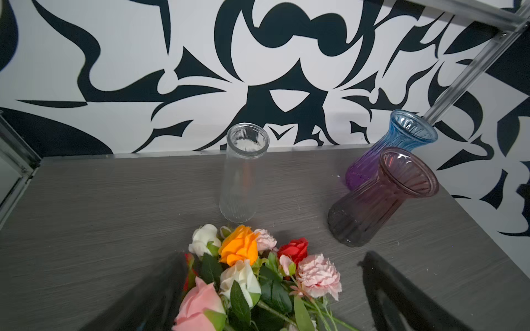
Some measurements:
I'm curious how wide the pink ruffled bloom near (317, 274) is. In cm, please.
Something like 7.0 centimetres.

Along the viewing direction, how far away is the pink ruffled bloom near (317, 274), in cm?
The depth is 29.7 centimetres.

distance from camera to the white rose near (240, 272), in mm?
About 265 millimetres from the camera.

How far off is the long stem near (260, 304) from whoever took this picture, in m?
0.277 metres.

